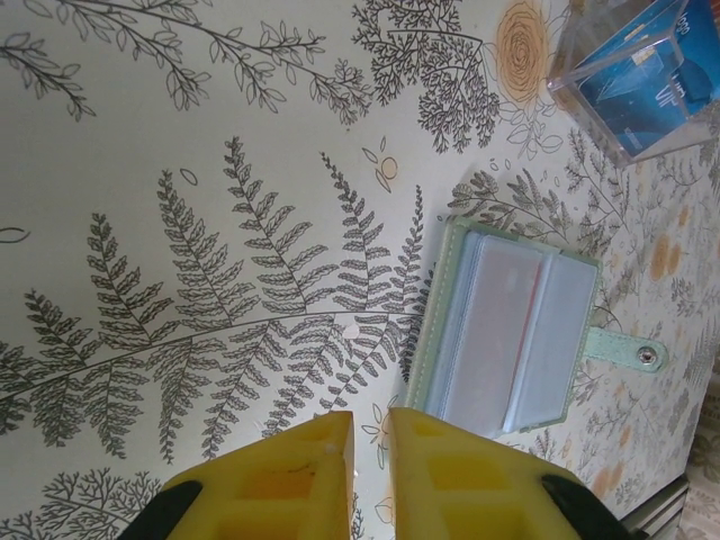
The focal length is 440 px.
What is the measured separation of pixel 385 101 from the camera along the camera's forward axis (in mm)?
144

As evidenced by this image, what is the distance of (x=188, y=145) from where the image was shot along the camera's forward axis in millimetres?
107

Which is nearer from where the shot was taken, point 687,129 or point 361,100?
point 361,100

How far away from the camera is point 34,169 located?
0.089 meters

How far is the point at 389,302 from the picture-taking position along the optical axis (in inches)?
6.43

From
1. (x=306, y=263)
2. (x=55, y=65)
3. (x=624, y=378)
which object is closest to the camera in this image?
(x=55, y=65)

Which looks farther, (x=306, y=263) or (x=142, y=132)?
(x=306, y=263)

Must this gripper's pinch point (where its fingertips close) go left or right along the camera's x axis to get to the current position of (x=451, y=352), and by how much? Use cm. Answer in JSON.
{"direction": "right", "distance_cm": 3.4}

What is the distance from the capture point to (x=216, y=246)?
11.7 cm

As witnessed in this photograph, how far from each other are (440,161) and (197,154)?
0.302 ft

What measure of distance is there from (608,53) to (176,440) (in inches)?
8.87

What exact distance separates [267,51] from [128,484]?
0.120 m

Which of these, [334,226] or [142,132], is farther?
[334,226]

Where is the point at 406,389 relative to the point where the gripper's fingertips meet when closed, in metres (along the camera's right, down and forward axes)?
(0.016, 0.014, 0.086)

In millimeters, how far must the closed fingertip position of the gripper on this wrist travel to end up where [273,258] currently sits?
59

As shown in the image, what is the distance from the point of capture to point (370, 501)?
17.8cm

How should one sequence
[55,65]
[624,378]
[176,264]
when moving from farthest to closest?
[624,378], [176,264], [55,65]

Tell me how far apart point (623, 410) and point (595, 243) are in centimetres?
19.1

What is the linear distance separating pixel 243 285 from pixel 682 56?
0.222m

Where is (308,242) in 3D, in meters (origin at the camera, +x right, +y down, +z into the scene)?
(-0.017, -0.009, 0.136)

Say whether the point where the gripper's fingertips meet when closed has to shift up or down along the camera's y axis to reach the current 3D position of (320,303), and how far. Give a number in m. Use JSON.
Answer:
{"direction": "up", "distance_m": 0.024}

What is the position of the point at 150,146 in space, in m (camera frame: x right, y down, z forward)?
(-0.050, -0.029, 0.102)

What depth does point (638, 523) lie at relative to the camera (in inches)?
18.97

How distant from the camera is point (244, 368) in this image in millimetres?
129

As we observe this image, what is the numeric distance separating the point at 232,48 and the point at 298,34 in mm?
21

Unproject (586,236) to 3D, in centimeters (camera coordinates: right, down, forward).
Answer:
(13.4, -2.0, 26.1)

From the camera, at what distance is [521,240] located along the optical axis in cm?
20.9
